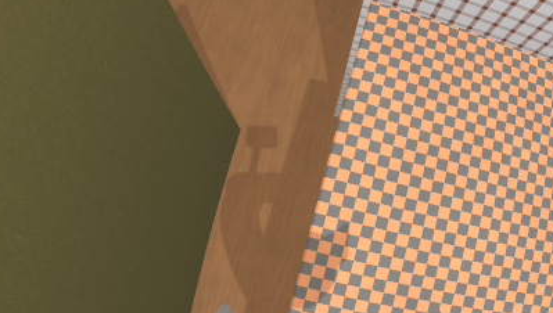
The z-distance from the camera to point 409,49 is 35.6 cm.
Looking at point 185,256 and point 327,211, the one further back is point 185,256.
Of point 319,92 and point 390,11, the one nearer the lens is point 390,11.
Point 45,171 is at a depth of 36.6 cm.
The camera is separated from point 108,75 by 44.0 cm.
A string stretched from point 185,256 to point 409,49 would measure 77.4 cm.
